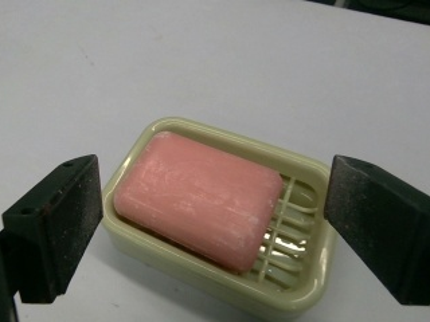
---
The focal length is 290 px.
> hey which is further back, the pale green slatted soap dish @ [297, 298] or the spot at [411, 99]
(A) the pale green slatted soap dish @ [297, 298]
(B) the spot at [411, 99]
(B)
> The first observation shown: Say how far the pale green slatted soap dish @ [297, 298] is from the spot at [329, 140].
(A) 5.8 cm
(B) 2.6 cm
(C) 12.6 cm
(C)
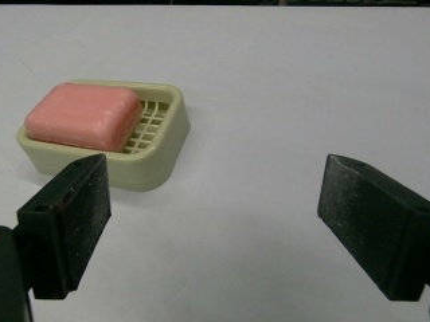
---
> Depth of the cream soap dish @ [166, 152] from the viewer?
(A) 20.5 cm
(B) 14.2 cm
(A)
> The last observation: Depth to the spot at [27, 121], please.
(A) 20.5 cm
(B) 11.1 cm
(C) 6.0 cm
(A)
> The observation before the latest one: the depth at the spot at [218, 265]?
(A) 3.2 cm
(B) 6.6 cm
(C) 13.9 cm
(C)
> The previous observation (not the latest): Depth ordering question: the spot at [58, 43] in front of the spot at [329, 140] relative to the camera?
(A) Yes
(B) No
(B)
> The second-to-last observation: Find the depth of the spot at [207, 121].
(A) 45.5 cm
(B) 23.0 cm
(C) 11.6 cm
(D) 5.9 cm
(B)
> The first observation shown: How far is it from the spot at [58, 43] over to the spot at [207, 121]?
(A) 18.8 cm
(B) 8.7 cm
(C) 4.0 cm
(A)
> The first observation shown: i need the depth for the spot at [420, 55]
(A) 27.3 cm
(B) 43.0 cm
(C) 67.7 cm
(A)
